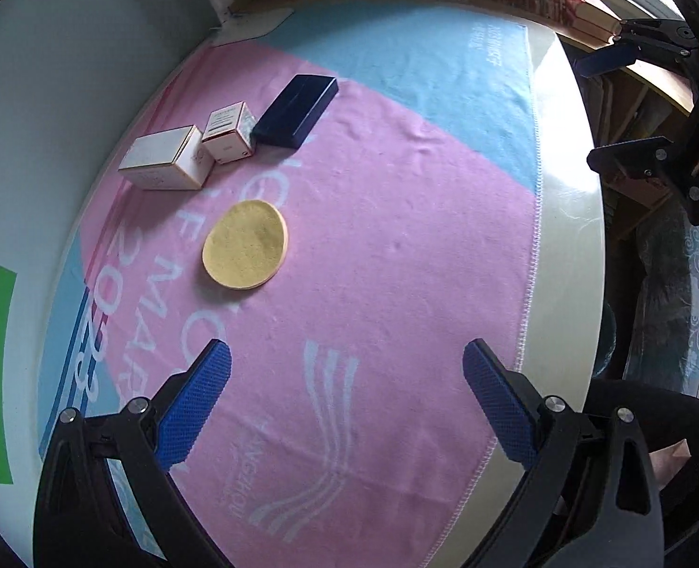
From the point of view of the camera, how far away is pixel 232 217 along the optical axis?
22.4cm

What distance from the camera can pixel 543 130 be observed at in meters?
0.20

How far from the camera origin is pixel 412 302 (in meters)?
0.19

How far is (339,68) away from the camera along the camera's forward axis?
269mm

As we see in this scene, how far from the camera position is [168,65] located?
37.4 cm

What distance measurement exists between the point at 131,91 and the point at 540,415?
2.137 ft

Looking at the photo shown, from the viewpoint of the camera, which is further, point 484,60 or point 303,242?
point 484,60

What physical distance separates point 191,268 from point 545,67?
0.46m

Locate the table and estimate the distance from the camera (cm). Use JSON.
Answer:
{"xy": [568, 254], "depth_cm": 17.7}

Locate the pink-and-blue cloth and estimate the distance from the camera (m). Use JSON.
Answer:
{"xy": [393, 265], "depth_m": 0.199}

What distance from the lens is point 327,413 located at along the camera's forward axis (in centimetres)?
18.1

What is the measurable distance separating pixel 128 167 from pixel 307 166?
7.92 inches

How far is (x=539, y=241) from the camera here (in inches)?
7.21

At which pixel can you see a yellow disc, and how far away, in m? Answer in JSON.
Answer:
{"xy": [245, 244], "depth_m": 0.214}

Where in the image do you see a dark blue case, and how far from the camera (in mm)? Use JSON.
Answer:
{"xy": [297, 111], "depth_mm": 232}

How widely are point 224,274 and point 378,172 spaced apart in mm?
145

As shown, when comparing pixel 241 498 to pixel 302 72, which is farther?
pixel 302 72

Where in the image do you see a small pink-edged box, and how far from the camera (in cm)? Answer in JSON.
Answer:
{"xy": [228, 133], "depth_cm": 21.6}

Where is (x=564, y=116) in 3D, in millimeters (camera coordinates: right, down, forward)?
(228, -171, 206)

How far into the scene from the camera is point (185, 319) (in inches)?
8.61

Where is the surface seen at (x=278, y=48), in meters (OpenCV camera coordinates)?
(-0.103, -0.337, 0.311)

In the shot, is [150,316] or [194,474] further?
[150,316]

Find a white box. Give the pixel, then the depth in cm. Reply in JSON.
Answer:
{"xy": [166, 158], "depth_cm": 21.1}
